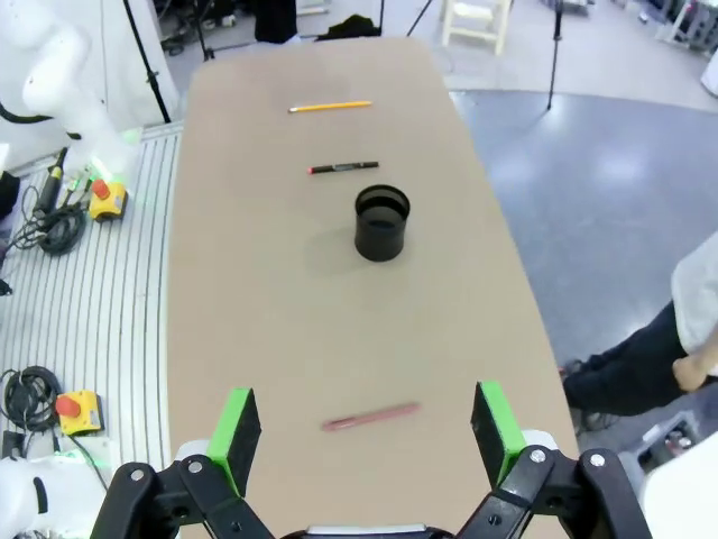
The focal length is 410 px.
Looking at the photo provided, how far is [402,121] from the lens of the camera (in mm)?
811

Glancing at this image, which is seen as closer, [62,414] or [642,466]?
[62,414]

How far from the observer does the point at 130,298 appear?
30.48 inches

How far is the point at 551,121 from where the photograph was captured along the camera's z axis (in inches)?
86.53

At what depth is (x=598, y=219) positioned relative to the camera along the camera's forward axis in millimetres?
1887

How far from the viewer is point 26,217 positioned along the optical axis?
86.2 cm

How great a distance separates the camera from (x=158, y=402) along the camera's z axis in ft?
2.237

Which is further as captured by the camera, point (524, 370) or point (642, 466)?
point (642, 466)

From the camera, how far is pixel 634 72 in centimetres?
259.0

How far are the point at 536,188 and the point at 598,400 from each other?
1208mm

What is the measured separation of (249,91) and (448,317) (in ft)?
2.208

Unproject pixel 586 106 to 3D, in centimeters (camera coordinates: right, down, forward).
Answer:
(154.1, -118.0, 229.9)

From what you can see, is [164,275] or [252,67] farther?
[252,67]

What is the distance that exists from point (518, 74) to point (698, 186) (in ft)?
4.920

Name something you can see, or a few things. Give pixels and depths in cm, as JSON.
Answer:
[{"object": "reddish-brown pen", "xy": [370, 418], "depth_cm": 54.9}]

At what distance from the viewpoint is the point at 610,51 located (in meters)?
2.707

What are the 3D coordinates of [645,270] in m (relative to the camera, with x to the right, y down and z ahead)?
(1.488, -0.051, 1.758)

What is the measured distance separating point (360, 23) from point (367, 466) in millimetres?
2311
